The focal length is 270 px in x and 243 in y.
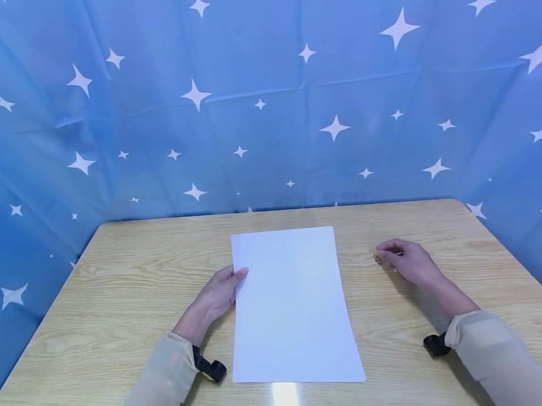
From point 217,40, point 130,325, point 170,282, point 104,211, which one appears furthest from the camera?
point 104,211

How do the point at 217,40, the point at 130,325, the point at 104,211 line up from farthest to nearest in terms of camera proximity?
the point at 104,211 → the point at 130,325 → the point at 217,40

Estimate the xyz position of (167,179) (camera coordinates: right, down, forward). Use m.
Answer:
(-0.263, -0.067, 0.654)

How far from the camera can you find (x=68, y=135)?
20.98 inches

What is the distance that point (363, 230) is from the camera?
26.08 inches

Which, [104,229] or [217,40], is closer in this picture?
[217,40]

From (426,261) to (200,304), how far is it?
16.06 inches

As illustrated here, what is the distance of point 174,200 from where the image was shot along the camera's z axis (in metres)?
0.697

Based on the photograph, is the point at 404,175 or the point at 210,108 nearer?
the point at 210,108

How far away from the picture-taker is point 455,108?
1.884ft

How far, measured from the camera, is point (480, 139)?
61.9cm

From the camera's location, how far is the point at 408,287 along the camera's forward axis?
21.86 inches

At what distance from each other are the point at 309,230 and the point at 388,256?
0.161m

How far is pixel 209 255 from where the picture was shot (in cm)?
63.3

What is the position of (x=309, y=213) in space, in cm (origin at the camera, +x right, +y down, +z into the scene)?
(10.1, 3.1, 73.2)

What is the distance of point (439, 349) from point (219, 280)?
38.0cm

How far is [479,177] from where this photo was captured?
67.8 cm

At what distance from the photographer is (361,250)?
62.4 centimetres

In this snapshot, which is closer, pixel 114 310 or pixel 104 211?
pixel 114 310

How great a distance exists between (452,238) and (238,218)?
51.0 centimetres

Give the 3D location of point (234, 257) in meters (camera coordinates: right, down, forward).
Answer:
(-0.075, 0.126, 0.542)

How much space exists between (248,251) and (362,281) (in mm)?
245

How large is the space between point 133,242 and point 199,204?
0.675ft
